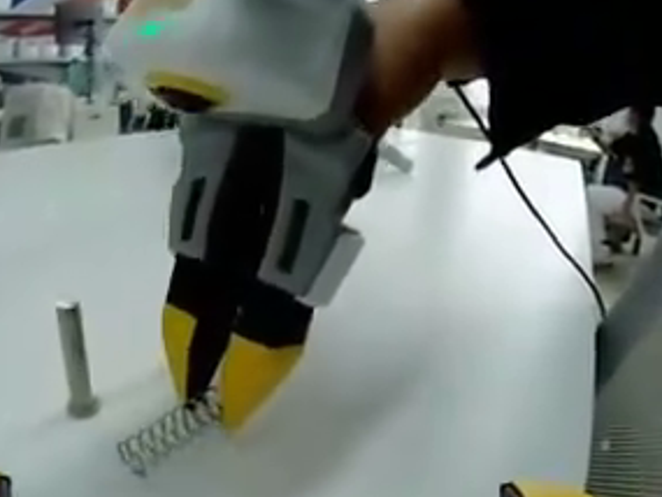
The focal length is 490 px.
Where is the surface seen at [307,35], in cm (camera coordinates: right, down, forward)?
(-0.6, -6.3, 13.7)

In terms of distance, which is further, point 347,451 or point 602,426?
point 602,426

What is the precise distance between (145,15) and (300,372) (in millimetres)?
203

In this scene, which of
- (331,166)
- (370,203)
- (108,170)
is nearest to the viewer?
(331,166)

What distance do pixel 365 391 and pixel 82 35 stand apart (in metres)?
4.537

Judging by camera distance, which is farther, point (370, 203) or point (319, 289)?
point (370, 203)

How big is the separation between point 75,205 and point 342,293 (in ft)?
1.275

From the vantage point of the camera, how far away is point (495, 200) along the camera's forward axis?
31.80 inches

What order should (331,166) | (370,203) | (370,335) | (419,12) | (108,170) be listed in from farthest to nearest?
(108,170) → (370,203) → (370,335) → (419,12) → (331,166)

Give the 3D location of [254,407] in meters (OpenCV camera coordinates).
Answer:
(-0.030, 0.064, 0.188)

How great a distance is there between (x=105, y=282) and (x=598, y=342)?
396mm

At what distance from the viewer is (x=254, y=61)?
0.130m

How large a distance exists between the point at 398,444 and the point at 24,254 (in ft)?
1.211

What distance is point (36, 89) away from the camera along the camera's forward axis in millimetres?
2534

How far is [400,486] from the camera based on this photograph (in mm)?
192

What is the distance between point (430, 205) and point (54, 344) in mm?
561

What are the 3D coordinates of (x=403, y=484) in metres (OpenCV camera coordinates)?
(0.033, 0.101, 0.194)

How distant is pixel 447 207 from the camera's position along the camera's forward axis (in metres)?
0.706

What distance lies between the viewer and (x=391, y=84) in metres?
0.183

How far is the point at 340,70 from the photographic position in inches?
5.89

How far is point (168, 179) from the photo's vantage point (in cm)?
73.2

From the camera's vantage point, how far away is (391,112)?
7.33 inches

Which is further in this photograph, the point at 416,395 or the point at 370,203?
the point at 370,203
